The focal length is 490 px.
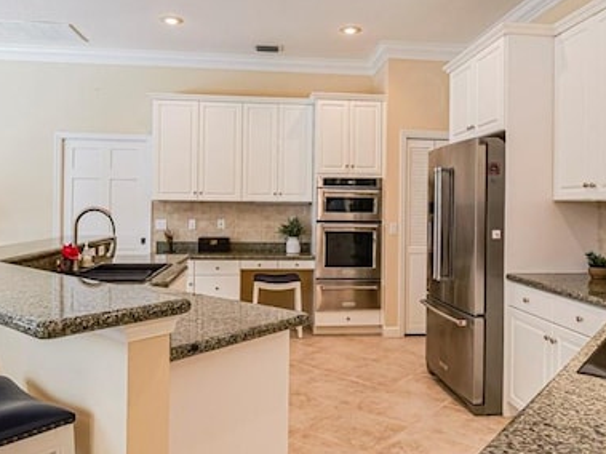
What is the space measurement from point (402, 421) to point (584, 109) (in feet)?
6.88

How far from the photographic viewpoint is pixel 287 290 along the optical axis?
4848 millimetres

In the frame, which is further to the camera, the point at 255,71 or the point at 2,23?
the point at 255,71

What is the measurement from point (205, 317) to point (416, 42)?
4.03 metres

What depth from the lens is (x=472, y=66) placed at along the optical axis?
339 centimetres

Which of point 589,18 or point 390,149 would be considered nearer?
point 589,18

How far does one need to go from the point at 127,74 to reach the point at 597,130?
4.62m

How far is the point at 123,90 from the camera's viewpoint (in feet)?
17.8

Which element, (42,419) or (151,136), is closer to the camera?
(42,419)

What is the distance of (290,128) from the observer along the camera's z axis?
207 inches

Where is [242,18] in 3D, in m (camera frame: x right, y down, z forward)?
(-0.52, -1.82, 4.34)

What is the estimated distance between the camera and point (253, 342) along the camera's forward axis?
1643 millimetres

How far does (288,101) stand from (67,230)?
278cm

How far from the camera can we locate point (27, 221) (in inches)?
212

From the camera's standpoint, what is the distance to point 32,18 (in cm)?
446

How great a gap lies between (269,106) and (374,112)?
1.12m

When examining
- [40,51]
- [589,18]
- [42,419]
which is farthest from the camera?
[40,51]

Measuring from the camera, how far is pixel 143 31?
4.74m

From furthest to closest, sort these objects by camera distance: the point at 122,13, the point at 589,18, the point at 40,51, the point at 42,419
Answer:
the point at 40,51 > the point at 122,13 > the point at 589,18 > the point at 42,419

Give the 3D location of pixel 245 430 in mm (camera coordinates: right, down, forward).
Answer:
(-186, 670, 1635)

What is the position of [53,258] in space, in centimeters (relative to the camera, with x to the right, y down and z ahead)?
(-138, 17, 282)

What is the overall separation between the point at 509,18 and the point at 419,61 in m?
1.06

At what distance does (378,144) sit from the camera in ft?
16.4
